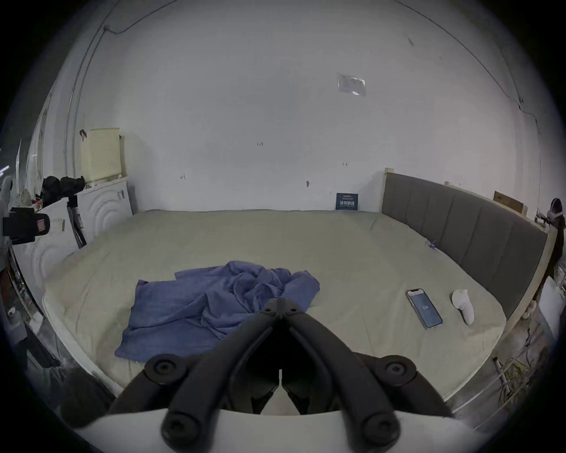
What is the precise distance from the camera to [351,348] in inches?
10.68

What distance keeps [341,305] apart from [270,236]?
453 mm

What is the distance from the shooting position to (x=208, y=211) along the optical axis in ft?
4.016

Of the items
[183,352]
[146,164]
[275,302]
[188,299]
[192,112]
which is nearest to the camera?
[275,302]

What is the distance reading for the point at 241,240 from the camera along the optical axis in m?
0.719

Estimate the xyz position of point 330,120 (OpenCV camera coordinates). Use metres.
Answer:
(0.332, -0.752, 1.000)

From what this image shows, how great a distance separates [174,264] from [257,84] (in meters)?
1.222

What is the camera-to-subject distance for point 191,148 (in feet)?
3.500

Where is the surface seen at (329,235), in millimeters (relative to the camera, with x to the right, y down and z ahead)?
(221, 40, 777)

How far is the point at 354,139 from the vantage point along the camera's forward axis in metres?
1.044

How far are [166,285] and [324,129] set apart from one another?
1.239 meters

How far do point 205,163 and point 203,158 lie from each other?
0.041m

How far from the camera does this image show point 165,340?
0.249 m

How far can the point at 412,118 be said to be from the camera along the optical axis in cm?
92.9

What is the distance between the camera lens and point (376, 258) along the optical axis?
0.565 m

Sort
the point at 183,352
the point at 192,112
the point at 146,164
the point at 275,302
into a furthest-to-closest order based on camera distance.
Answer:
the point at 146,164 > the point at 192,112 > the point at 183,352 > the point at 275,302

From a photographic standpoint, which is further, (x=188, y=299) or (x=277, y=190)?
(x=277, y=190)

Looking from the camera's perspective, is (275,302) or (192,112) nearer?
(275,302)

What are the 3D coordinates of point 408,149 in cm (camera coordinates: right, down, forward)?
(103.6, -63.8, 103.8)

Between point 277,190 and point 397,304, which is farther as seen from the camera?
point 277,190

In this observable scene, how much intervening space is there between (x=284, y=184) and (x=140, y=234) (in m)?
0.999

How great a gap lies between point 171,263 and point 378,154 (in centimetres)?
144.2

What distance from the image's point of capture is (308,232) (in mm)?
803
